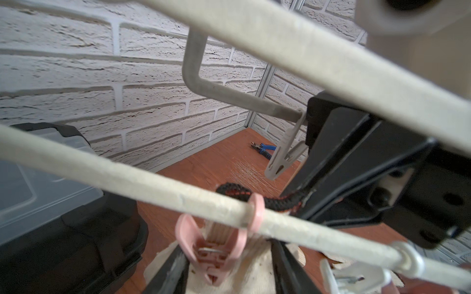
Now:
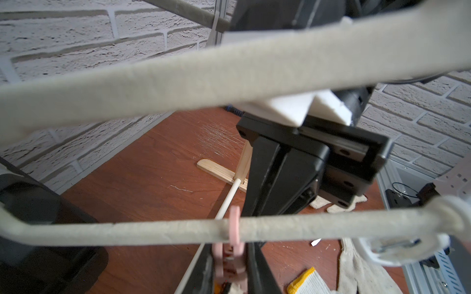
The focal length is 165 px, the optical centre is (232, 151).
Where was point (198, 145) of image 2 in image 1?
[230, 179]
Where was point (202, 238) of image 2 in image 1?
moved
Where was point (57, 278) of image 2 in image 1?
[111, 269]
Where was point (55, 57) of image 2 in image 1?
[149, 88]
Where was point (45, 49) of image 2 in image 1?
[145, 82]
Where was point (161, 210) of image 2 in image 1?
hidden
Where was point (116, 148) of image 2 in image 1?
[160, 164]
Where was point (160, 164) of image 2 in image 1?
hidden
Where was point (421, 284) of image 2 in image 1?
out of view
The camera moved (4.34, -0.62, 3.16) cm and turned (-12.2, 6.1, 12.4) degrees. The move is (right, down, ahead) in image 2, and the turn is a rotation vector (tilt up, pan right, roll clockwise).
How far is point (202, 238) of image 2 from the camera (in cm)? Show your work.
In image 1: it moved, so can't triangulate
Depth ~ 7.2 cm
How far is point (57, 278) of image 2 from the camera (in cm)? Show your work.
In image 1: (111, 269)
Lens distortion: small, but non-square pixels can throw off triangulation
Depth ~ 16.0 cm
